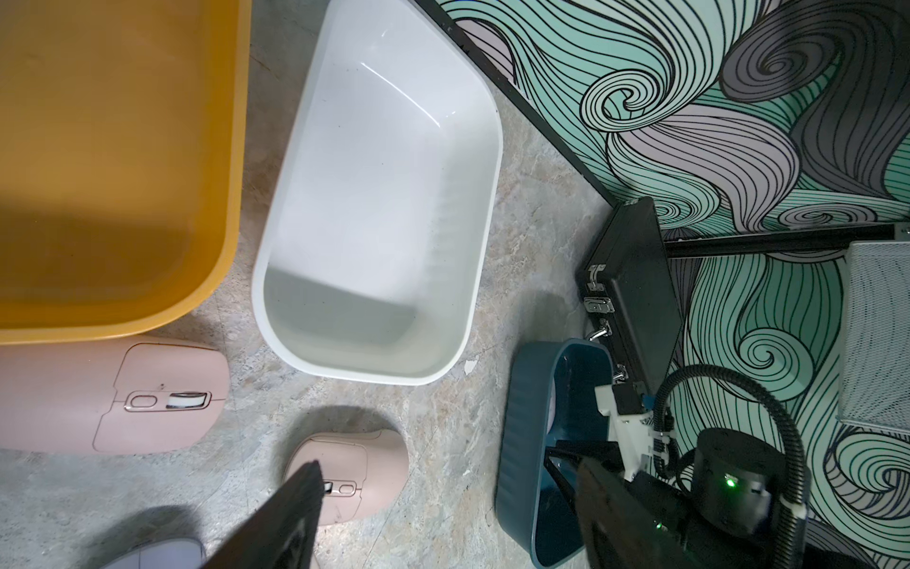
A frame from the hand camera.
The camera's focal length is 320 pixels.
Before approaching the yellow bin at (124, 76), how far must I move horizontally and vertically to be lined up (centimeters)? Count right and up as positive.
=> [-17.9, +10.8]
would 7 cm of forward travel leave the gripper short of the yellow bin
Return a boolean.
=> True
